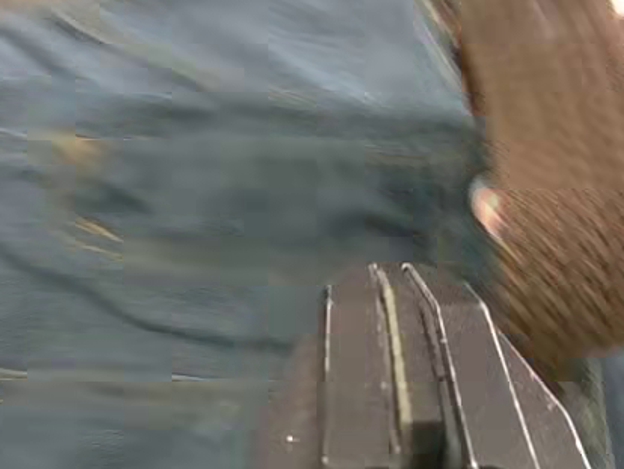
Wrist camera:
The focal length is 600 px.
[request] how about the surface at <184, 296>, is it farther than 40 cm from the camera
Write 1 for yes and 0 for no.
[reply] 0
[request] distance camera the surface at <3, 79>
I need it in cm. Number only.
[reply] 22
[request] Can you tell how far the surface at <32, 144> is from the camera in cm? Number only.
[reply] 20
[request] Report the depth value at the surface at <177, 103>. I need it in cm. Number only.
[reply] 21
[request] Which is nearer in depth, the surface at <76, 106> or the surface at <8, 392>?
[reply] surface at <8, 392>
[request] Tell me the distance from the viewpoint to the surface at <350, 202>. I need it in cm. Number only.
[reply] 19
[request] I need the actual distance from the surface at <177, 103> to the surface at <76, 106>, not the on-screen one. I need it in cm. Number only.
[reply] 3
